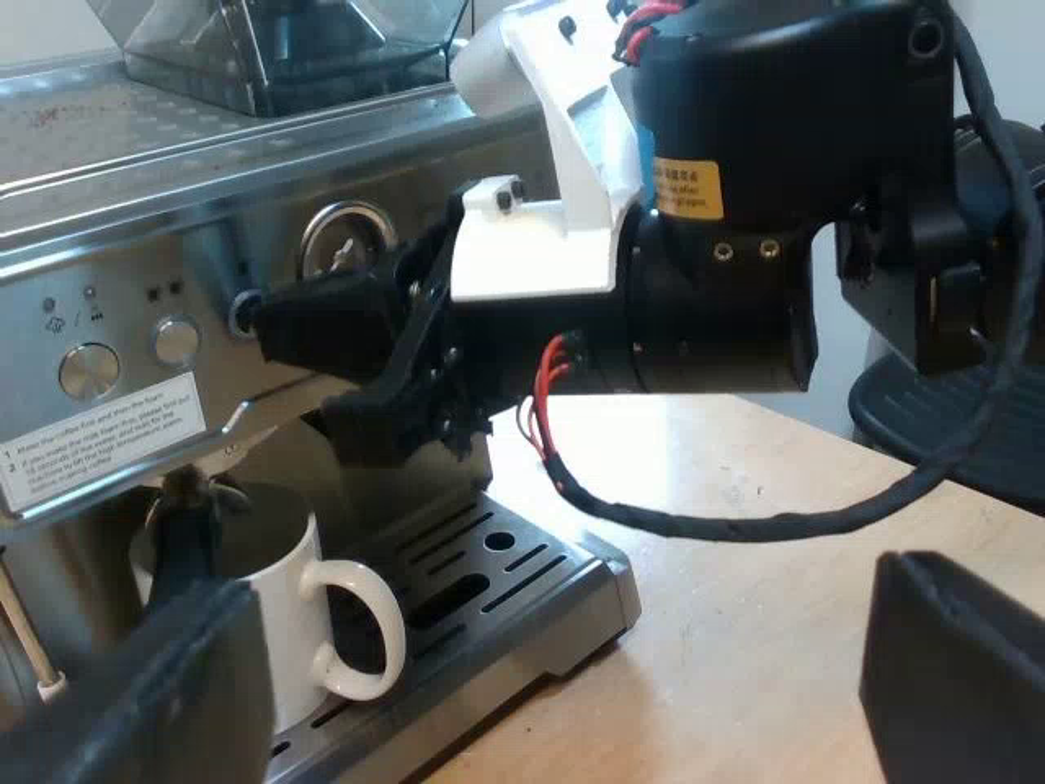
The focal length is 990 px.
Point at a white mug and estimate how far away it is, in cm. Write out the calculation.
Location: (270, 543)
Opposite edges: (271, 485), (347, 697)
Size in pixels = √((347 - 271)² + (697 - 485)²) = 225 px
True size ≈ 10.6 cm
Depth = focal length · true size / size in pixels = 990 · 10.6 / 225 = 46.6 cm
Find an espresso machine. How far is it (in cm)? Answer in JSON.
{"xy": [263, 146], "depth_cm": 36.0}
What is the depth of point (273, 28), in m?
0.404
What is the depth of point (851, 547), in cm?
67.2
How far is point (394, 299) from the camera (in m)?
0.310
